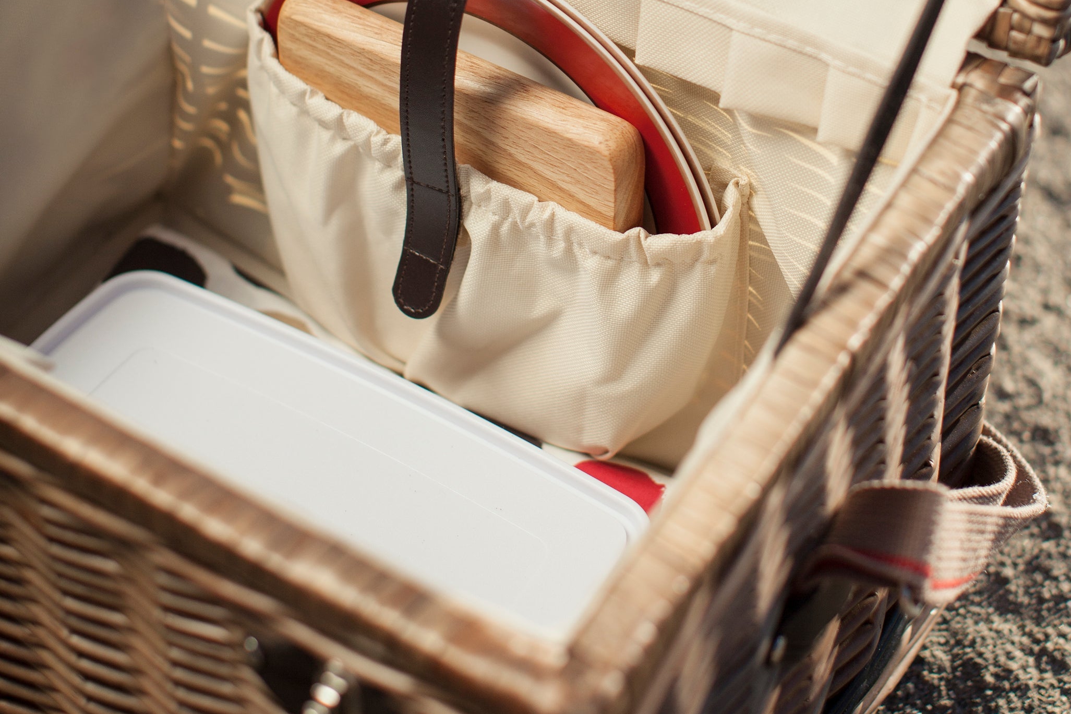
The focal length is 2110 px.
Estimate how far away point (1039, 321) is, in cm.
98.2
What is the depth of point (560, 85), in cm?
78.8
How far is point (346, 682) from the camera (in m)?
0.558
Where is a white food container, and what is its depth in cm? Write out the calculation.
Location: (346, 446)
Endpoints: (64, 316), (605, 575)
Size in the image = sqrt((605 - 64)^2 + (575 - 316)^2) = 600 px
Real size: about 22.1 cm
Depth = focal length * real size / size in the image = 2110 * 22.1 / 600 = 77.7 cm
